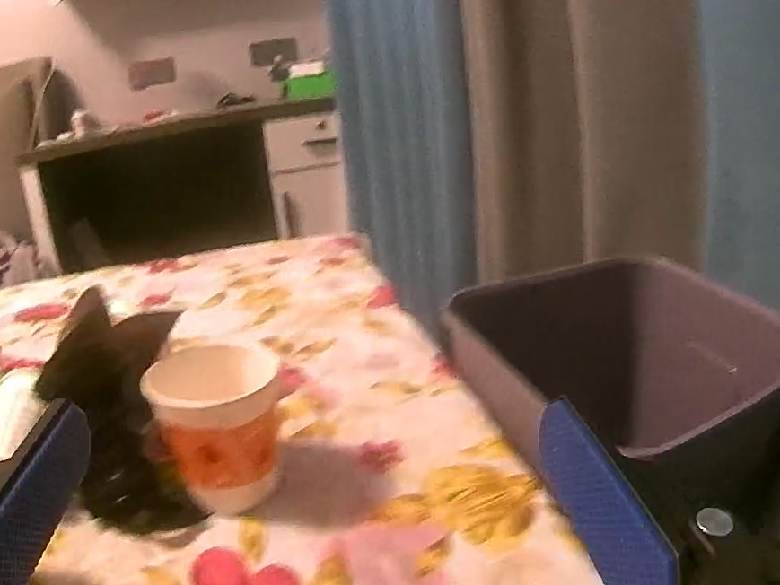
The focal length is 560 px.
In which direction, left or right, would the bin at pixel (657,369) need to slide to be horizontally centred in this wrist-camera image? Return JSON.
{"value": "left"}

Which is it in the photo: is the bin at pixel (657,369) to the left or to the right of the orange cup? Return JSON.
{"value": "right"}

camera-relative depth of the bin at pixel (657,369) versus the orange cup: closer or farther? Return JSON.
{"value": "farther"}

Would the orange cup be narrow enough to fit between fingers spread 29mm apart? Return JSON.
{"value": false}

